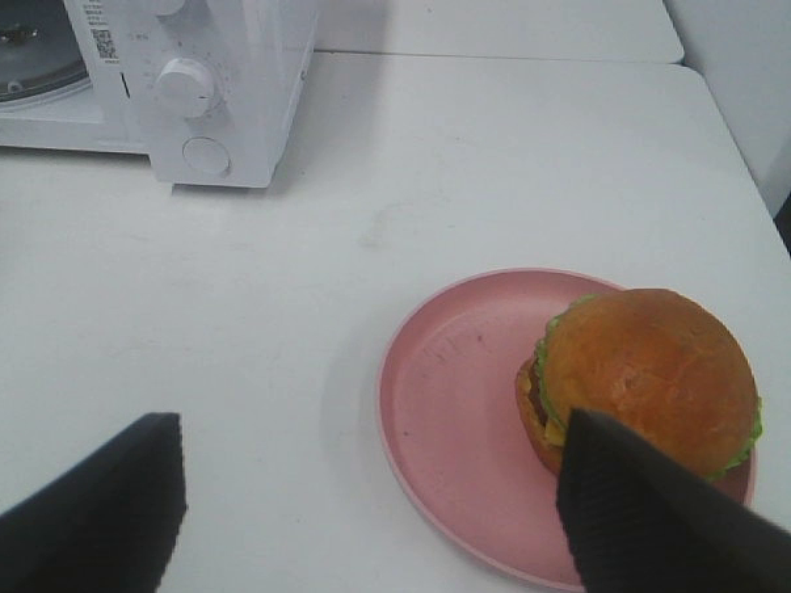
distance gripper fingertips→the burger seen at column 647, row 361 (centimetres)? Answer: It's 21.6 centimetres.
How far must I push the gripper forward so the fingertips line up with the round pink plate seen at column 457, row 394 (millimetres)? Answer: The round pink plate seen at column 457, row 394 is 258 millimetres ahead.
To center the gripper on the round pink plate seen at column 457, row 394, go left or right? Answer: That's right.
